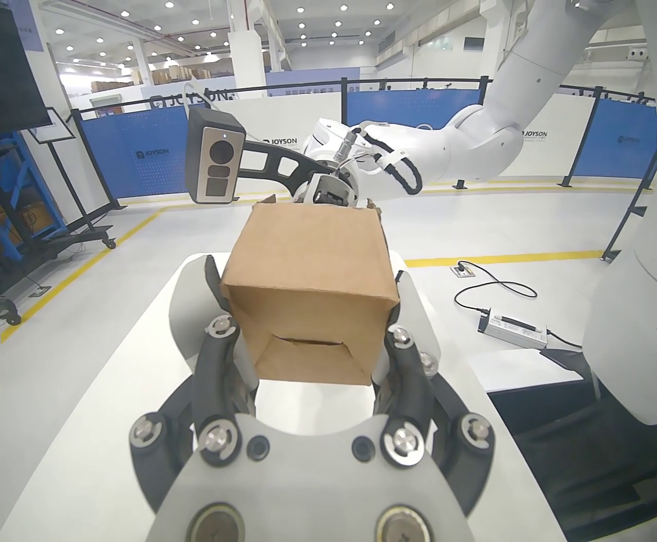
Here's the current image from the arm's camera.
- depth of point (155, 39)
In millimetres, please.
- 3953 millimetres.
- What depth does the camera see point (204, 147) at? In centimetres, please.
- 17.2 centimetres.
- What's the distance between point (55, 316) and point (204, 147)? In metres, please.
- 1.979 metres.
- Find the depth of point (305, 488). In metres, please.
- 0.053 metres.
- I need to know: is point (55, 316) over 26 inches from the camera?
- Yes.
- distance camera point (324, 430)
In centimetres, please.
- 30.7 centimetres.
